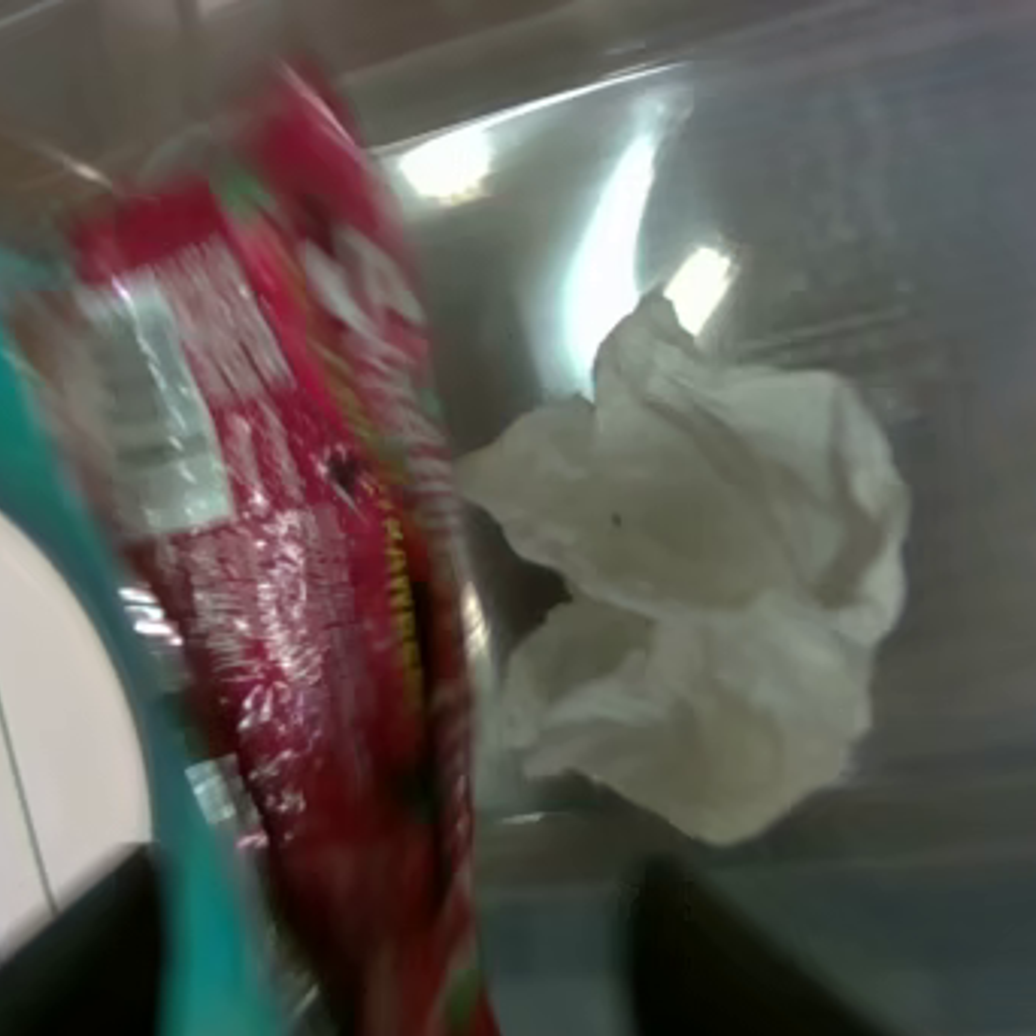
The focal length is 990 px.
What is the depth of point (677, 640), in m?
0.174
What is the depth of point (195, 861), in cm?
25.5
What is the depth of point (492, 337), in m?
0.220
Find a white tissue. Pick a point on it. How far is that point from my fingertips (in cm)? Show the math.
Where the fingertips would meet: pixel (392, 901), depth ≈ 9.5 cm
White tissue: pixel (701, 489), depth ≈ 18.1 cm
Ahead = object depth - fingertip depth = 18.1 - 9.5 = 8.6 cm
Right of the fingertips ≈ 5.7 cm
Down from the fingertips ≈ -4.4 cm
Distance = √(ahead² + right² + down²) = √(8.6² + 5.7² + (-4.4)²) = 11.2 cm
